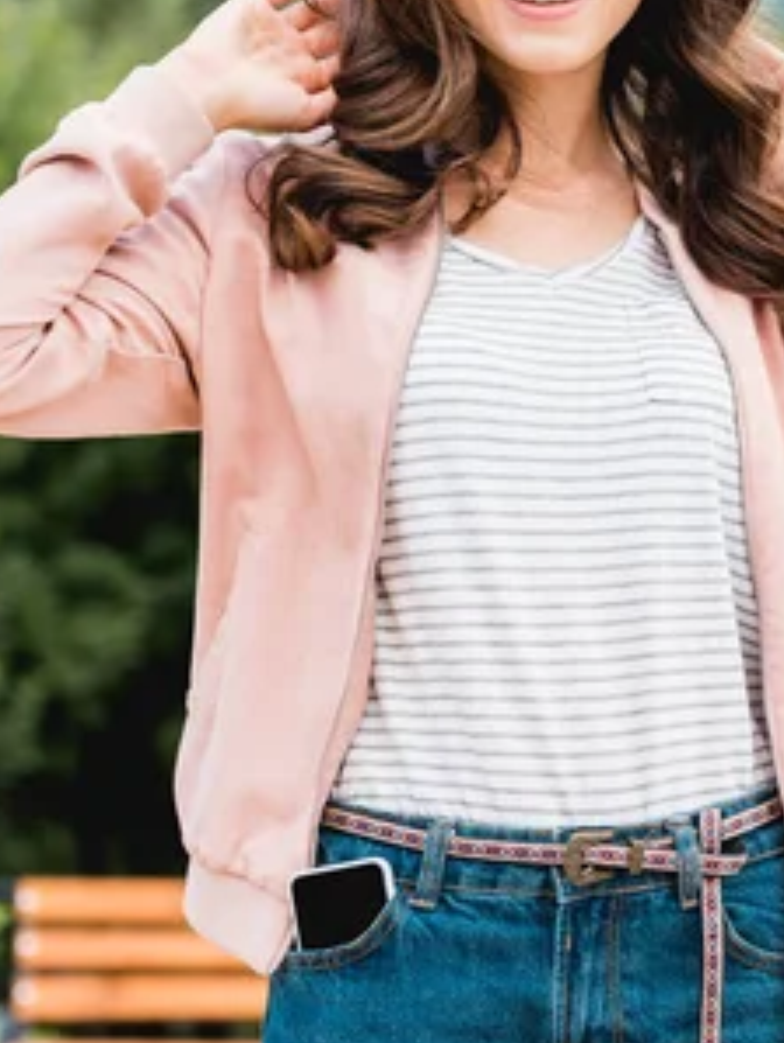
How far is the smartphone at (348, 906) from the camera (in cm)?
272.1
